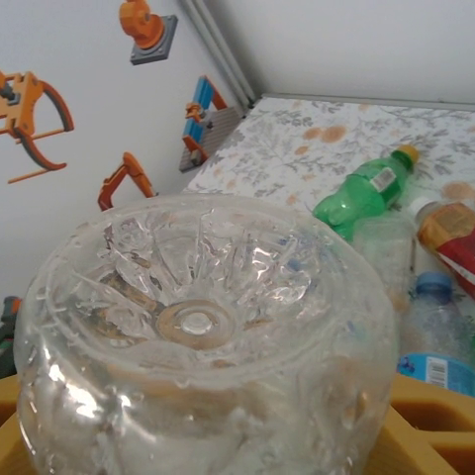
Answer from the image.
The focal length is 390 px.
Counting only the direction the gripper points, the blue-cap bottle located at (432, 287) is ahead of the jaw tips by 246 millimetres.
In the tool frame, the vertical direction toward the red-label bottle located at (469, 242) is down.
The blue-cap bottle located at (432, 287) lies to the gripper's right.
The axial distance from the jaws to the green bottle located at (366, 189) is 364 millimetres.
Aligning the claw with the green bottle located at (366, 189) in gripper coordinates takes 190 millimetres right and 80 millimetres down.
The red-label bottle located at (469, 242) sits 357 millimetres from the gripper's fingertips.
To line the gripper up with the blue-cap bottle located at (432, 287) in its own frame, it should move 221 millimetres right and 138 millimetres down.
